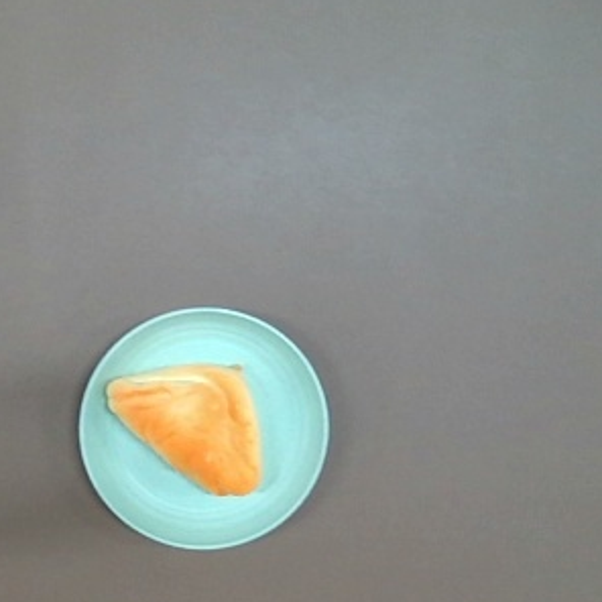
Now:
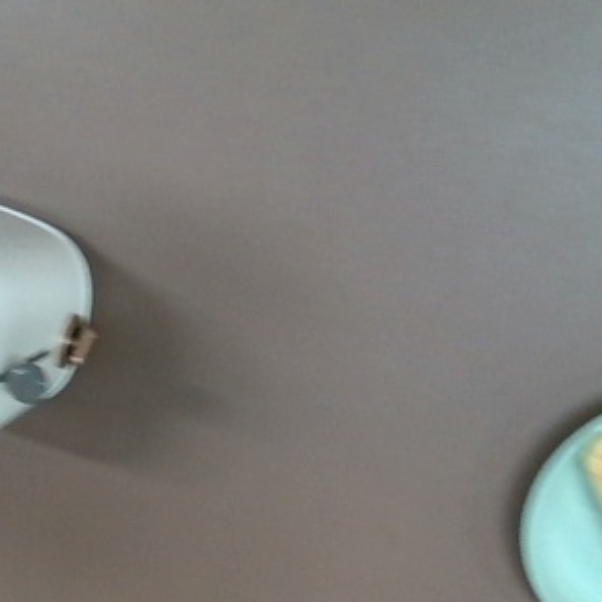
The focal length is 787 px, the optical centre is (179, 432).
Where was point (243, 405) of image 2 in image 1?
out of view
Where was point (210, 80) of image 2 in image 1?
out of view
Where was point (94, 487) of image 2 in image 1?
out of view
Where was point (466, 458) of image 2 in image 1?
[31, 439]
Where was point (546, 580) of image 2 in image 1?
[129, 510]
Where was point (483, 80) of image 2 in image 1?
out of view
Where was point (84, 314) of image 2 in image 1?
out of view
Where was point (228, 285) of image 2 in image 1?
out of view
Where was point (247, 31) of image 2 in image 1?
out of view
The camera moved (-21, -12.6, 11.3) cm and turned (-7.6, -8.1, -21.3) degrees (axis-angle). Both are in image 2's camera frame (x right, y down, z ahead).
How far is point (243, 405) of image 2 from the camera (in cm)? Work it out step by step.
In image 1: out of view, so can't triangulate
Estimated depth ≈ 57.1 cm
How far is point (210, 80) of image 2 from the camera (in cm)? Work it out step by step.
In image 1: out of view, so can't triangulate
Estimated depth ≈ 50.7 cm
